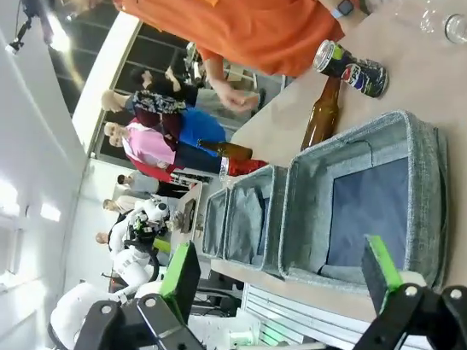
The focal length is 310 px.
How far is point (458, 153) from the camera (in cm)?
35.1
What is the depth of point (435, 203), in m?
0.324
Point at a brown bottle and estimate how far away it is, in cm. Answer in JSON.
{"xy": [321, 124], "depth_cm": 62.0}
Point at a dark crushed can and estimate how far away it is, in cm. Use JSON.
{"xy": [367, 76], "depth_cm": 50.0}
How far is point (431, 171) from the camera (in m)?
0.332
